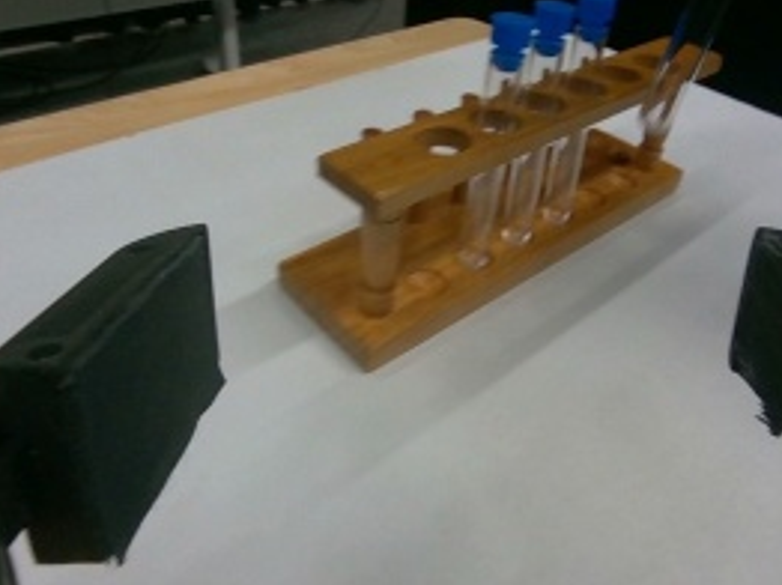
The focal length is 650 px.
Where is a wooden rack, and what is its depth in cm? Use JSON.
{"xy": [380, 282], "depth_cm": 25.9}
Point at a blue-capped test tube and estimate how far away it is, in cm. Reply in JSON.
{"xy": [508, 22], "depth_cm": 24.6}
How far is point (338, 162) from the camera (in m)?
0.230
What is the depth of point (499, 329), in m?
0.290
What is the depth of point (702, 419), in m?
0.258
